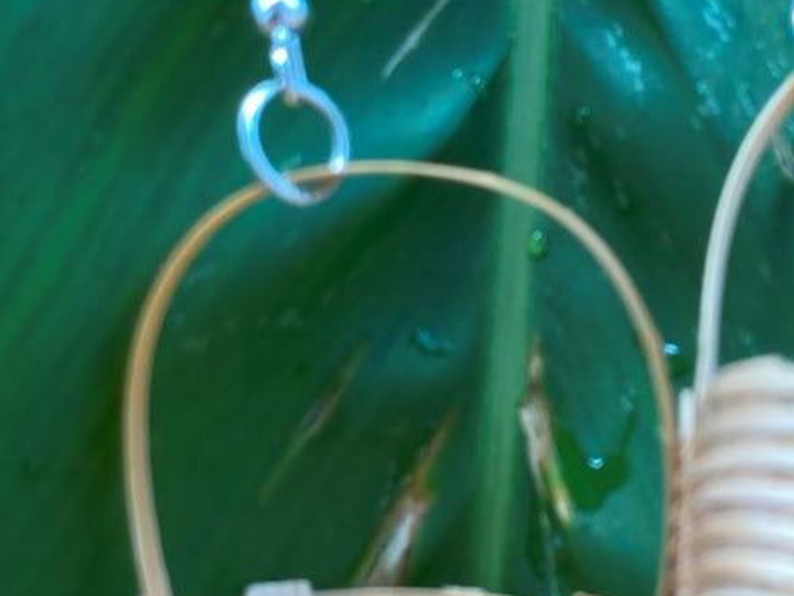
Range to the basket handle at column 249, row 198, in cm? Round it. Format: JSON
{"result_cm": 13}
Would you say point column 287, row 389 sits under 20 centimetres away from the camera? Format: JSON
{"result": true}
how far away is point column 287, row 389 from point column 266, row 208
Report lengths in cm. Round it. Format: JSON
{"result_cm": 1}
